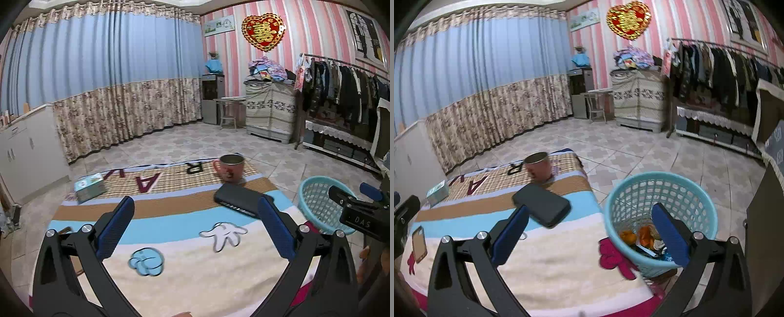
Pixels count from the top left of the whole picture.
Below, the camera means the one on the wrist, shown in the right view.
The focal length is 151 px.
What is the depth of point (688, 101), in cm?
174.7
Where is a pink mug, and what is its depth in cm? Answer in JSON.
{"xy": [538, 167], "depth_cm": 38.9}
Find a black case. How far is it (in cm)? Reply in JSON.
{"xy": [541, 206], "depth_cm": 31.5}
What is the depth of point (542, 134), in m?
2.373
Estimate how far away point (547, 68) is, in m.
2.434
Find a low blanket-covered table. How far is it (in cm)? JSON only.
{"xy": [565, 256], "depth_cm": 22.0}
